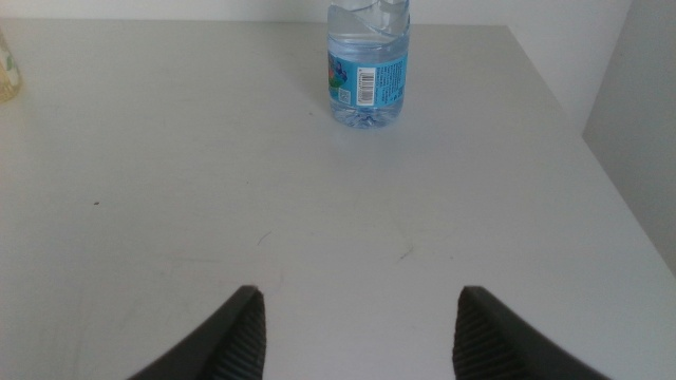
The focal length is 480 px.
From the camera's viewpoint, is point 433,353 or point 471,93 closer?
point 433,353

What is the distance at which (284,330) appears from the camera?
258 mm

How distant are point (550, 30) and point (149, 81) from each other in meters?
0.481

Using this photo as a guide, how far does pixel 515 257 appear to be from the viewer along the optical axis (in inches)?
11.84

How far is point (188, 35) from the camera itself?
1.835 ft

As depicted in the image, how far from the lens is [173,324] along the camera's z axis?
0.259m

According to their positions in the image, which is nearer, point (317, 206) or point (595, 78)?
point (317, 206)

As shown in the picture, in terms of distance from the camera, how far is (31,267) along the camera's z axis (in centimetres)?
28.8

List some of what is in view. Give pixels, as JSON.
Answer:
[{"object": "water bottle", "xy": [365, 65]}]

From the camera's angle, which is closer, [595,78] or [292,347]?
[292,347]

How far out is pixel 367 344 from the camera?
25.2 centimetres

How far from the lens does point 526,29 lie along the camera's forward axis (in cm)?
60.2

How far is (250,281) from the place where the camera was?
0.283 m

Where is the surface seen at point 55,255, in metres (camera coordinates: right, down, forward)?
(-0.174, 0.041, 0.295)

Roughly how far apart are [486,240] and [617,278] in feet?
0.255

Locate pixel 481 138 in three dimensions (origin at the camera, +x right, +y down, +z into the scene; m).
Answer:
(0.120, -0.042, 0.403)

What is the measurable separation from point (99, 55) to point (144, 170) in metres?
0.226

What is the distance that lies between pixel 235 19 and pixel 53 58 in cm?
20.6
